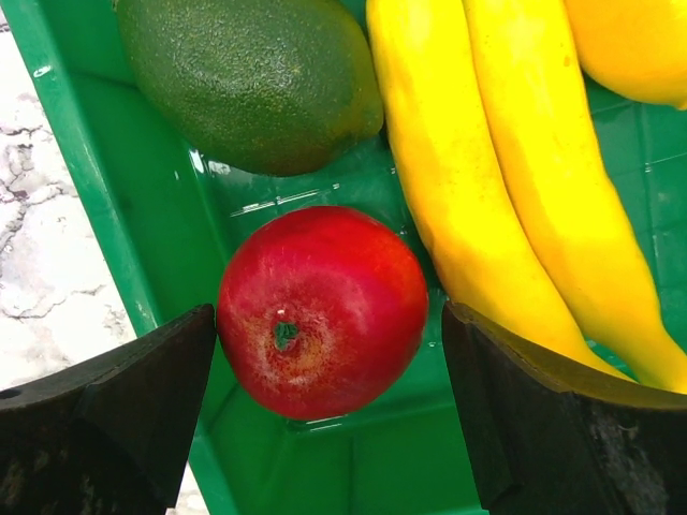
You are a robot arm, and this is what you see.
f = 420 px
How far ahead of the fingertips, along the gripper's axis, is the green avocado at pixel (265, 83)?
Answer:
3.3 centimetres
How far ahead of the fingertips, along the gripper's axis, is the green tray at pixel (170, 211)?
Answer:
3.4 centimetres
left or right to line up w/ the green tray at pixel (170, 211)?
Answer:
left
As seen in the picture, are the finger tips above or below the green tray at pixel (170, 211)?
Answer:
below
